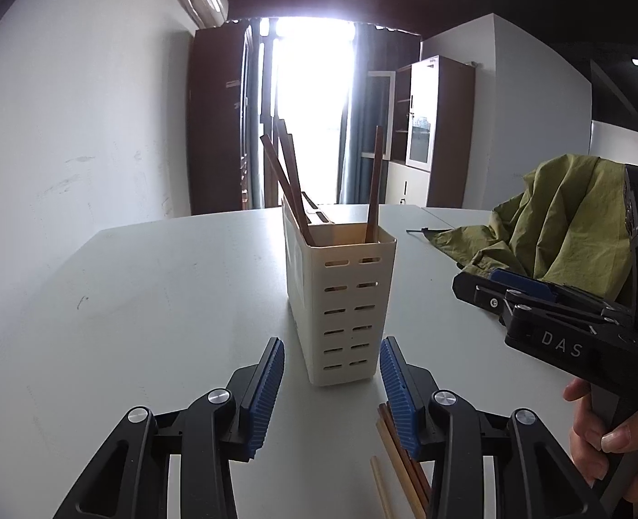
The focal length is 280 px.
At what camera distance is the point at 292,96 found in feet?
9.433

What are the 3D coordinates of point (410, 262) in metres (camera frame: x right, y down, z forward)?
(0.189, 0.006, 0.559)

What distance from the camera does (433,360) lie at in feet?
1.028

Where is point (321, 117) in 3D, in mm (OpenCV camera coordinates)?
(9, -1675, 3021)

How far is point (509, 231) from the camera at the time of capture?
2.033ft

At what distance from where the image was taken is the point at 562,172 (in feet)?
1.440

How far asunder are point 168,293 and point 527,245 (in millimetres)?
691

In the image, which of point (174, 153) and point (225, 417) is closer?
point (225, 417)

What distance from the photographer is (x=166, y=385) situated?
0.875 ft

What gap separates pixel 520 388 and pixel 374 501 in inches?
8.98

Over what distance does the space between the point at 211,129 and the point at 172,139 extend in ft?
1.307

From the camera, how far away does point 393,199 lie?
114.28 inches

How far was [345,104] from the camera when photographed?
9.452 feet

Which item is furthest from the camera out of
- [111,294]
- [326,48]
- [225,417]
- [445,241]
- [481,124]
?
[326,48]

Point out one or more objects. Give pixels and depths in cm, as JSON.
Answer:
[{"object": "white table", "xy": [122, 295], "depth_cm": 42.8}, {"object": "cream utensil holder", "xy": [345, 304], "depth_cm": 23.6}]

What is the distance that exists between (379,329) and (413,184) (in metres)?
2.489

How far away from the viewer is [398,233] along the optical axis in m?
0.715

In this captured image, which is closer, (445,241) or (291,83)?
(445,241)
